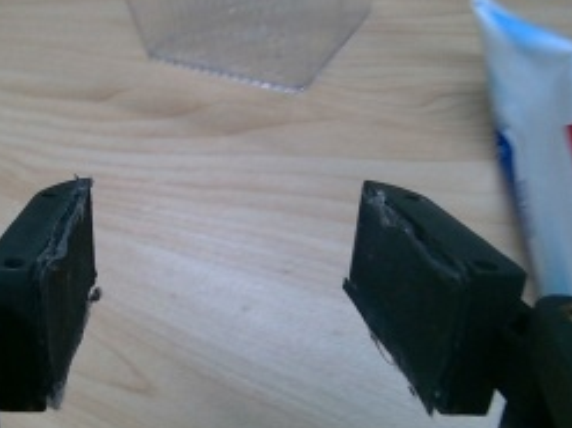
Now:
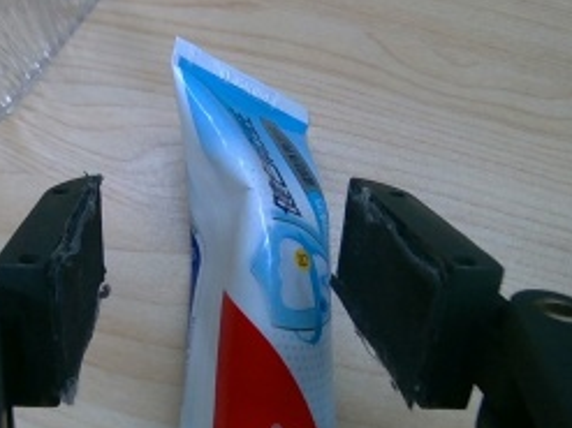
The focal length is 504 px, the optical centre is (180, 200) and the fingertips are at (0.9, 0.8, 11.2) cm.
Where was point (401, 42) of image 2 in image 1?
out of view
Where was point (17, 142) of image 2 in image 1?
[319, 103]
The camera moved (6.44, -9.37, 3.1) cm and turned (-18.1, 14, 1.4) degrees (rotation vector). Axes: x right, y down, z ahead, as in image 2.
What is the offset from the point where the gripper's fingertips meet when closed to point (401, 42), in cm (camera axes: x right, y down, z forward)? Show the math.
Same point in image 1: out of view, so can't triangulate
Depth by eye ≈ 18.8 cm
Right of the camera = (x - centre x) * depth / focal length = (401 - 180) * 18.8 / 504 = 8.2 cm
Down from the camera = (y - centre y) * depth / focal length = (42 - 200) * 18.8 / 504 = -5.9 cm
From the fingertips = (right, down, depth) - fingertips = (8.2, -5.9, 18.8) - (0.9, 0.8, 11.2) = (7.3, -6.7, 7.6) cm
If I closed now, would that point be between the fingertips? no
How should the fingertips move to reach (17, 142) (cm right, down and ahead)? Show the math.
Same point in image 1: (319, 103)
Lens distortion: small
Corrected for the turn = (319, 103) rotated by (18.1, -14, -1.4) degrees = (196, -75)
Shift in y = -75 - 142 = -217 px
Pixels from centre = -75 - 200 = -275 px
Depth = (focal length * move down - pixels from centre * move ahead) / shift = (504 * (-9.37) - (-275) * 3.1) / (-217) = (-4722.48 - (-852.5)) / (-217) = -3869.98 / (-217) = 17.8 cm
Right of the camera = (x - centre x) * depth / focal length = (17 - 180) * 17.8 / 504 = -5.8 cm
Down from the camera = (y - centre y) * depth / focal length = (142 - 200) * 17.8 / 504 = -2.0 cm
From the fingertips = (right, down, depth) - fingertips = (-5.8, -2.0, 17.8) - (0.9, 0.8, 11.2) = (-6.7, -2.8, 6.6) cm
If I closed now, would that point be between the fingertips? no
